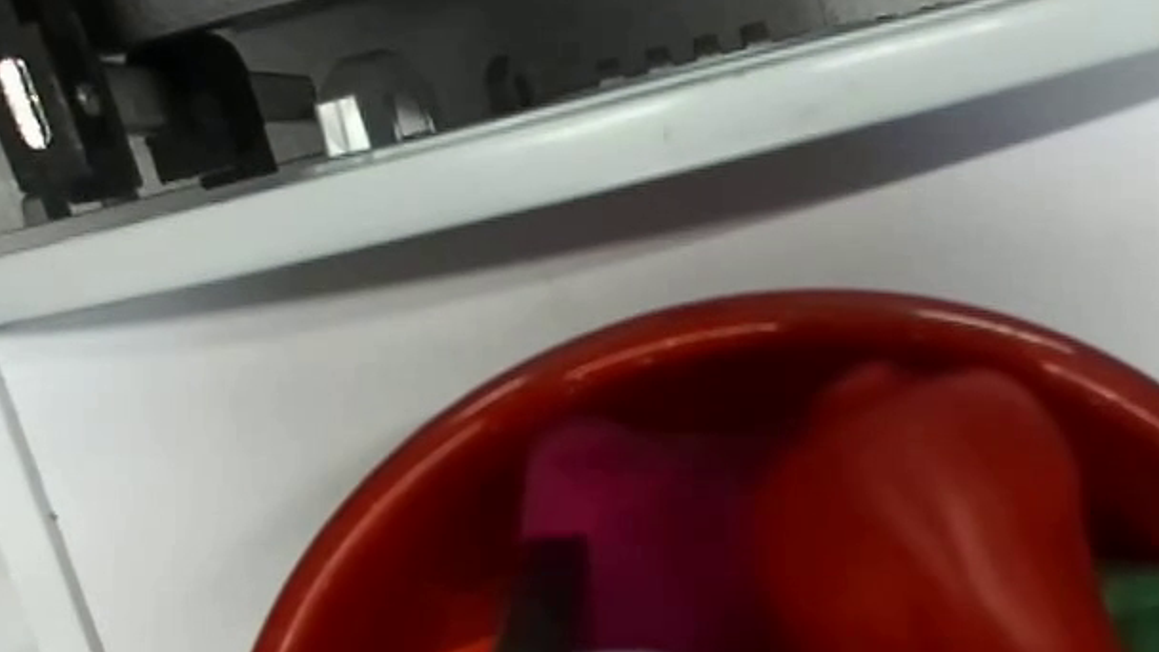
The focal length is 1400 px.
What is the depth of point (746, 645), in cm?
17.8
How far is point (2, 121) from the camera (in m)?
0.293
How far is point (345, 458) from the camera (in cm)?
22.7
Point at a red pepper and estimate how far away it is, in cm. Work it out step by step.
Pixel: (923, 536)
Endpoints: (776, 616), (1085, 532)
Span in pixels = √((1085 − 776)² + (616 − 532)²) = 320 px
True span ≈ 3.8 cm
Depth = focal length × true span ÷ span in pixels = 1400 × 3.8 ÷ 320 = 16.6 cm
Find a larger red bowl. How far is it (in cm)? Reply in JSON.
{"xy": [719, 365], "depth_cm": 18.3}
